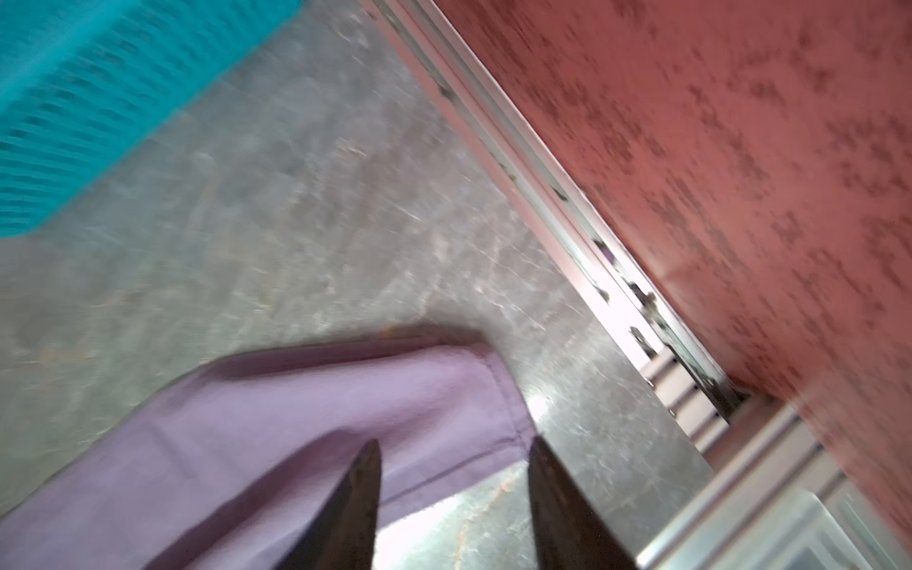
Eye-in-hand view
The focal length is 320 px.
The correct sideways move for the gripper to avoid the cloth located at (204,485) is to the right.
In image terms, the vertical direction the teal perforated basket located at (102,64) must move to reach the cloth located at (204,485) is down.
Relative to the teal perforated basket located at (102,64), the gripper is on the right.
